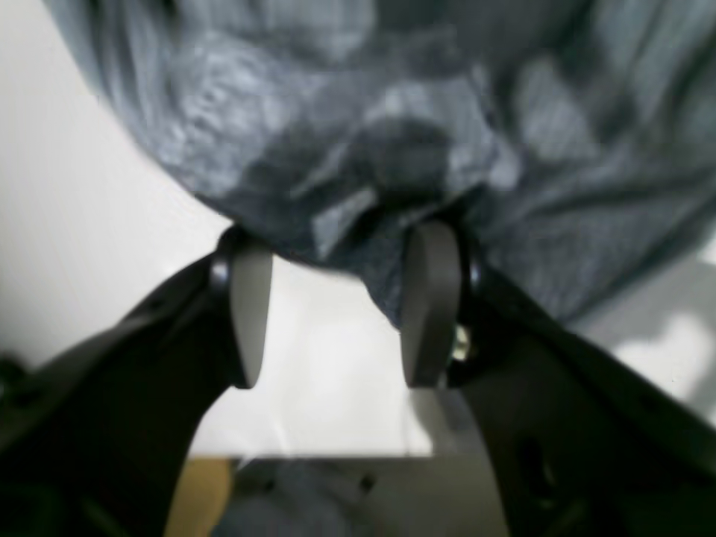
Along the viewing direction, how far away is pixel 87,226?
around 27.3 cm
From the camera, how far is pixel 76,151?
around 23.2 cm
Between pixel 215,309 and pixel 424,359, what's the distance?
around 4.6 cm
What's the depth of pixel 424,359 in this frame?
around 8.9 cm
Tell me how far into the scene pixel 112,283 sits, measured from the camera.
around 29.8 cm
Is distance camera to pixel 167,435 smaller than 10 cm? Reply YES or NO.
YES
